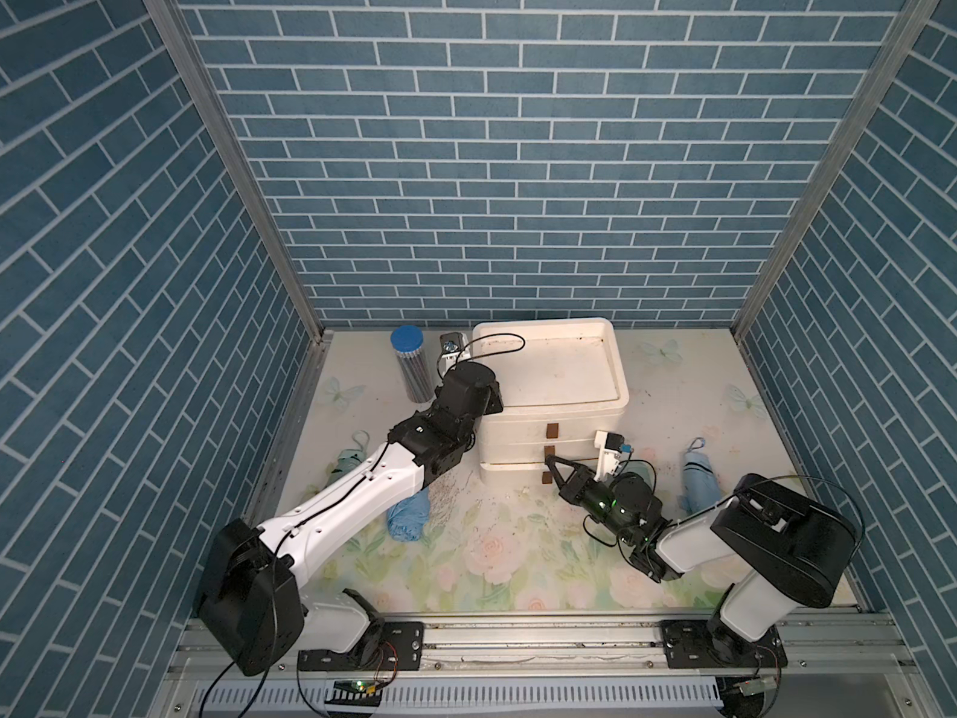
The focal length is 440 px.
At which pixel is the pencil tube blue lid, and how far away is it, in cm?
(407, 340), 93.3 cm
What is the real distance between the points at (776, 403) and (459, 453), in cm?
91.2
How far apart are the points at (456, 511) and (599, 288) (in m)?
0.666
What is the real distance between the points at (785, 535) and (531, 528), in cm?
49.1
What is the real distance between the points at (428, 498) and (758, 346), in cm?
94.7
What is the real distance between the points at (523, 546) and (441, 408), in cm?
41.1
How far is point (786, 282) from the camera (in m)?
1.079
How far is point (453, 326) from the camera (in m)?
1.267
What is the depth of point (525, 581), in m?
0.826
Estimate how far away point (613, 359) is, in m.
0.822
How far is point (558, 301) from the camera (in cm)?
119.2
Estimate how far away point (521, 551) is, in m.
0.860
